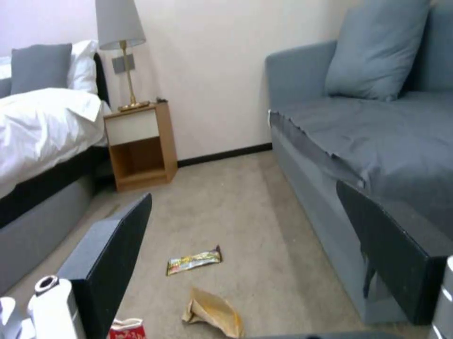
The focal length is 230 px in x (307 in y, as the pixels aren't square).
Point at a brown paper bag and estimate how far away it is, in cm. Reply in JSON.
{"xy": [208, 307], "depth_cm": 62.6}
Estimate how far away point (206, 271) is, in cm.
82.6
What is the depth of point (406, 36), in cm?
103.5
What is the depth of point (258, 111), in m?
1.928
